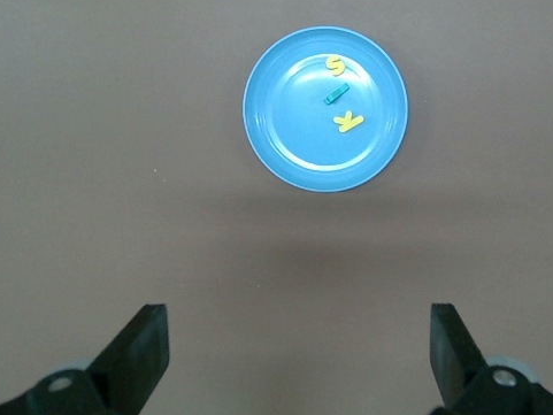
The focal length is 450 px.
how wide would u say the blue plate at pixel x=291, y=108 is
I'd put it at 7.8 inches.
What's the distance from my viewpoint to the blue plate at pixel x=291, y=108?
I'd estimate 21.7 inches.
